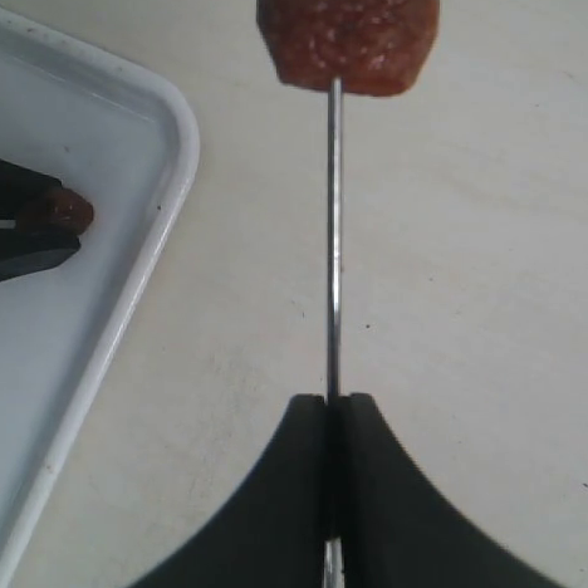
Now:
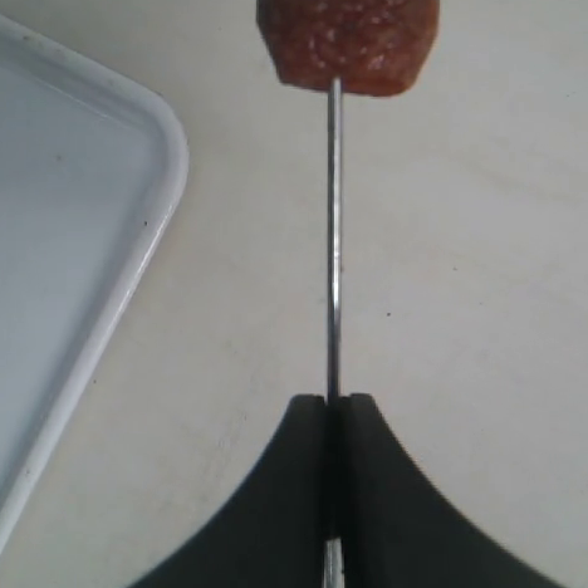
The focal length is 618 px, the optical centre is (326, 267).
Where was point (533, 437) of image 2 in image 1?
[517, 445]
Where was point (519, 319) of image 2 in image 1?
[500, 327]
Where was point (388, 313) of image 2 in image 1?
[370, 325]
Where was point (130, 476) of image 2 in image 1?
[115, 498]
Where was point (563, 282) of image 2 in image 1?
[542, 288]
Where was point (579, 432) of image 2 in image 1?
[563, 439]
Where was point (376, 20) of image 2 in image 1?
moved
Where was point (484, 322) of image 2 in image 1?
[465, 331]
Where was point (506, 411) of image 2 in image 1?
[490, 419]
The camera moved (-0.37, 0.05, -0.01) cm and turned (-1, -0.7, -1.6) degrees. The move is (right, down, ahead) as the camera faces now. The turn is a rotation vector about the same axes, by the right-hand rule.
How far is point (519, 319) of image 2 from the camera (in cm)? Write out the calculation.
Match in image 1: (500, 327)
Lens distortion: small
Corrected for the turn = (500, 327) rotated by (1, 0.7, 1.6) degrees = (506, 321)
Parallax in x = 506 - 519 = -13 px
Pixels from centre = 506 - 326 = 180 px
Depth = (focal length · move right - pixels from centre · move ahead) / parallax = (618 · (-0.37) - 180 · (-0.01)) / (-13) = (-228.66 - (-1.8)) / (-13) = -226.86 / (-13) = 17.5 cm
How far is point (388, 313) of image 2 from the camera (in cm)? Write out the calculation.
Match in image 1: (370, 325)
Lens distortion: small
Corrected for the turn = (370, 325) rotated by (1, 0.7, 1.6) degrees = (376, 315)
Parallax in x = 376 - 388 = -12 px
Pixels from centre = 376 - 326 = 50 px
Depth = (focal length · move right - pixels from centre · move ahead) / parallax = (618 · (-0.37) - 50 · (-0.01)) / (-12) = (-228.66 - (-0.5)) / (-12) = -228.16 / (-12) = 19.0 cm
